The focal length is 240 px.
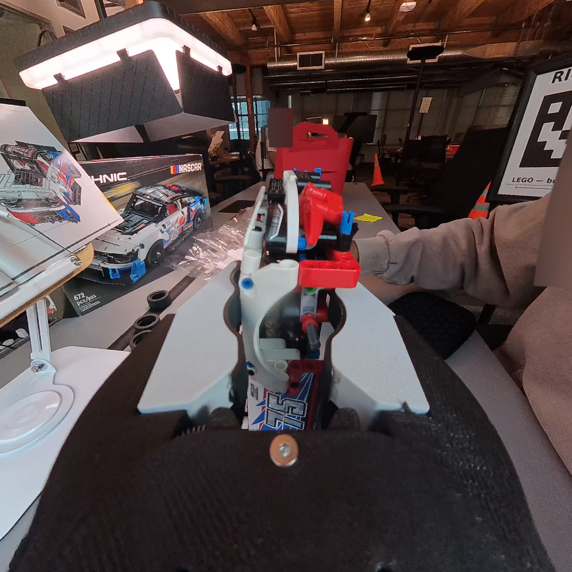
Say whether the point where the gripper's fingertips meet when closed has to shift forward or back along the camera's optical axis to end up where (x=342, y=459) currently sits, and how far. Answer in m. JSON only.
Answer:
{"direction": "back", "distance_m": 0.104}

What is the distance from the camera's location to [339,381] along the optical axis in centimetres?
7.0

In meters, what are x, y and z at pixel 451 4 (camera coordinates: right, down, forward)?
(3.046, -5.170, 4.409)

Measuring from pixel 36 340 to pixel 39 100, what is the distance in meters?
4.858

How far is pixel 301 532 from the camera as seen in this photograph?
0.040m

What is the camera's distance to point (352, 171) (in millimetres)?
2637

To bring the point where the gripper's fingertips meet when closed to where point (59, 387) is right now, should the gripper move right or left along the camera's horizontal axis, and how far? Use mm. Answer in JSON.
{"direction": "left", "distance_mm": 303}

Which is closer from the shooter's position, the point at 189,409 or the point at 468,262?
the point at 189,409

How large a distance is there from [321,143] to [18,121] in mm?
849

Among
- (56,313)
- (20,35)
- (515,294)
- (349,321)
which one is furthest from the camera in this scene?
(20,35)

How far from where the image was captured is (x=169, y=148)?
2.135 feet

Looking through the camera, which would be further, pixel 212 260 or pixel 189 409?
pixel 212 260

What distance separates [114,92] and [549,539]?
2.299ft

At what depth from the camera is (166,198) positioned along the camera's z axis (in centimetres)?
55.4

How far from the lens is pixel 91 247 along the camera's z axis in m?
0.348

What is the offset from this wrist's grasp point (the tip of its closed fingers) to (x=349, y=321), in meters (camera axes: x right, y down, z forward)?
(0.024, 0.028, -0.063)

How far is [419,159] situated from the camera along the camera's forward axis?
4.045 metres

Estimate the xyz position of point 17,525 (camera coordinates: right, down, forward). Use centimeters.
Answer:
(-23.7, 21.1, 21.2)

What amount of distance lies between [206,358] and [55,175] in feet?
1.517

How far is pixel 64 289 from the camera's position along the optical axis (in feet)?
1.426

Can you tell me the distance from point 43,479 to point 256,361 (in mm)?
299

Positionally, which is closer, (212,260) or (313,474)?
(313,474)

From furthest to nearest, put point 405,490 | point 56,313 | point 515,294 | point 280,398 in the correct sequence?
point 56,313
point 515,294
point 280,398
point 405,490

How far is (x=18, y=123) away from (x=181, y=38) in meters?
0.255

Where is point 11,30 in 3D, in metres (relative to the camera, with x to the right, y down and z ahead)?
(-3.445, -3.205, 3.014)

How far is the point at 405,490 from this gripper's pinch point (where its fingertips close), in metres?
0.122

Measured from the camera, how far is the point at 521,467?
244 millimetres
